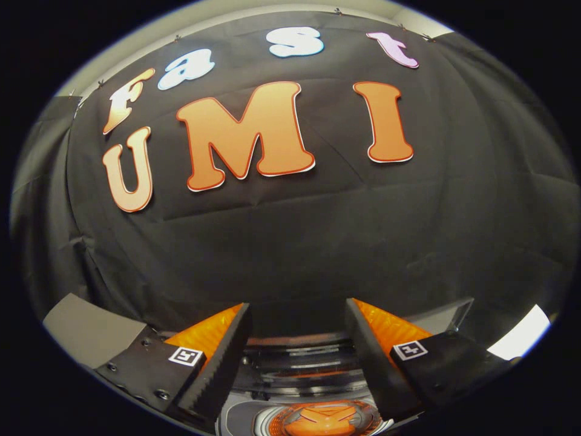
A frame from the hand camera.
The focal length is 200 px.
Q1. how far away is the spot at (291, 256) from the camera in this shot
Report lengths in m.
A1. About 0.563 metres.

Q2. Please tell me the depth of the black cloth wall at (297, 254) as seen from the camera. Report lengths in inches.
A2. About 22.1 inches.

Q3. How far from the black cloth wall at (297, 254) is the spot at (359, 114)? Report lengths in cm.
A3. About 49.5 centimetres.

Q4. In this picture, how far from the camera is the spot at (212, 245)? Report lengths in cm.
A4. About 56.2 centimetres.

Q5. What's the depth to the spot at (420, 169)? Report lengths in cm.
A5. About 49.7 centimetres.

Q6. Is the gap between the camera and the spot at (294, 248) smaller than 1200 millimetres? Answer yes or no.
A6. Yes.

